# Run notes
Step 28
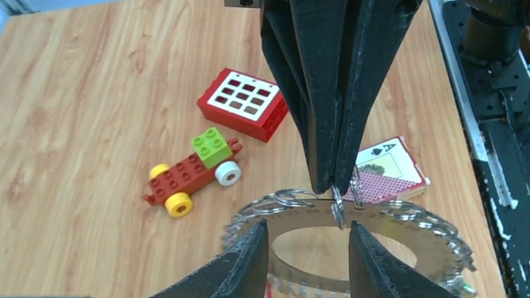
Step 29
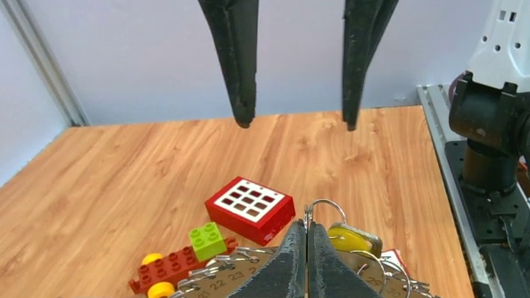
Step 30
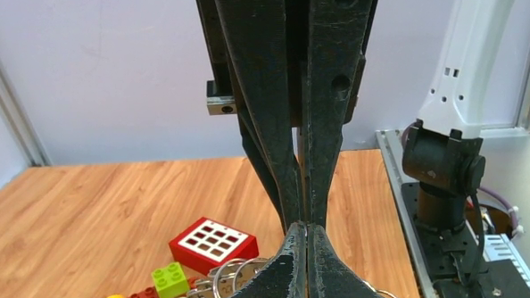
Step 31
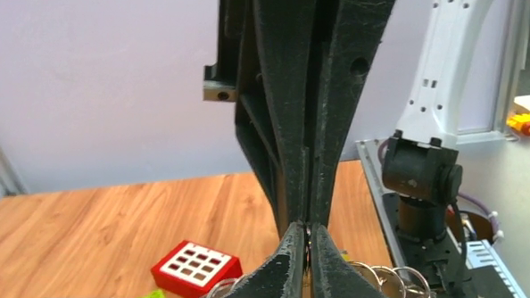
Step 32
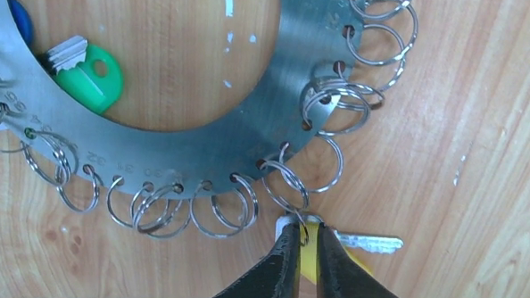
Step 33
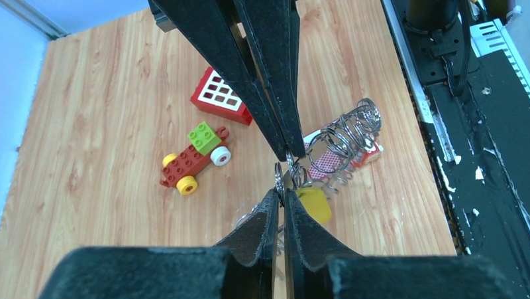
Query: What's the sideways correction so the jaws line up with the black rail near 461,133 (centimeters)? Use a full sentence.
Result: Seen from the wrist camera, the black rail near 461,133 is offset from the fingertips by 21.5 centimeters to the right.
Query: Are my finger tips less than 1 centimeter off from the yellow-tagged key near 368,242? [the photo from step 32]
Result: nope
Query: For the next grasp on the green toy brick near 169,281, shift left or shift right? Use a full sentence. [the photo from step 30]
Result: To line up with the green toy brick near 169,281, the gripper must shift left.
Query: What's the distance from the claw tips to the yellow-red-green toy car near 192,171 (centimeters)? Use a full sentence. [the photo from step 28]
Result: The gap from the gripper tips to the yellow-red-green toy car near 192,171 is around 30.5 centimeters.
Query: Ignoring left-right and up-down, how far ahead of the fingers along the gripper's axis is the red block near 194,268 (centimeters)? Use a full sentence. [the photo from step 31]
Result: Along the gripper's pointing direction, the red block near 194,268 lies ahead of the fingertips by 14.0 centimeters.
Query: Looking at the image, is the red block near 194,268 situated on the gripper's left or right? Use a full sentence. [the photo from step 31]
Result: Compared with the jaws, the red block near 194,268 is off to the left.
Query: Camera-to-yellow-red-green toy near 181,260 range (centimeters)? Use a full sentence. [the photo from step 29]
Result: Along the camera's viewing axis, the yellow-red-green toy near 181,260 is 42.3 centimeters out.
